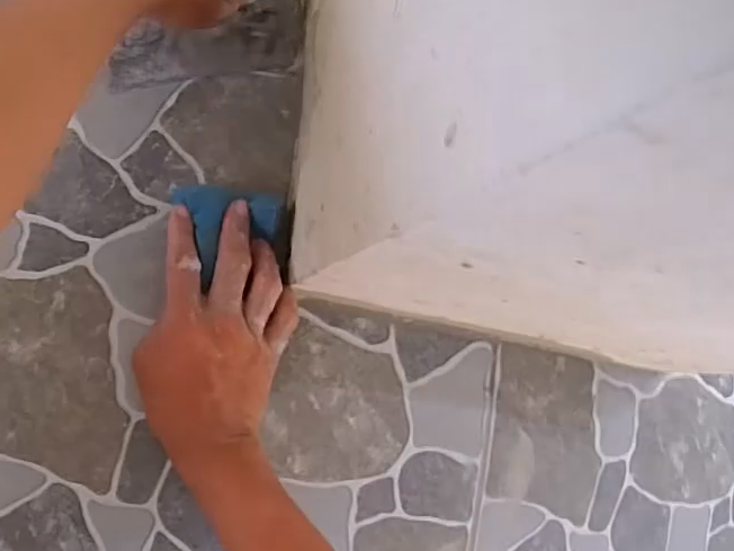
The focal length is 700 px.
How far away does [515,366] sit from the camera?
0.563 metres

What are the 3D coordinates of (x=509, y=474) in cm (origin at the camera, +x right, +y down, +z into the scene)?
(12.3, 15.4, 54.9)

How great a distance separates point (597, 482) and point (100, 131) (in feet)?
1.639

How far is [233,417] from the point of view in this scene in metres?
0.439

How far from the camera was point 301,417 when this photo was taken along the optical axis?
1.627ft

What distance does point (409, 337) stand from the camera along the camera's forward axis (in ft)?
1.744

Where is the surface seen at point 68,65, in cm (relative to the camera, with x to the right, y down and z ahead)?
(-11.2, -8.8, 25.3)

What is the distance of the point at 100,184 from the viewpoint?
0.474 metres

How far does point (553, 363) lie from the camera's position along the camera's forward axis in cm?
57.7

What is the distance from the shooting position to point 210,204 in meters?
0.461

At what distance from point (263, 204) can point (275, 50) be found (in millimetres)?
137

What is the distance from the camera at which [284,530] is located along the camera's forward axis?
0.387 meters

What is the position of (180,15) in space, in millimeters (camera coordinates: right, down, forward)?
(-97, -154, 379)

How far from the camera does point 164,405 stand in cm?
41.9
